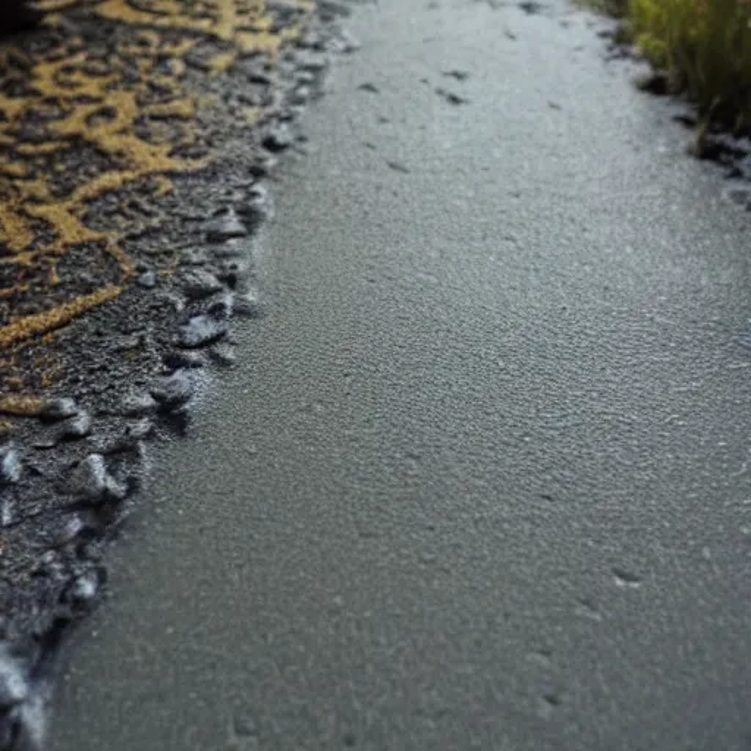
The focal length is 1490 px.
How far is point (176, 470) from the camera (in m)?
0.754
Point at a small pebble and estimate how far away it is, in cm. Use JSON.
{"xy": [96, 480], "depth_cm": 74.9}
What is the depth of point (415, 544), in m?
0.710
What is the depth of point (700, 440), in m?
0.763
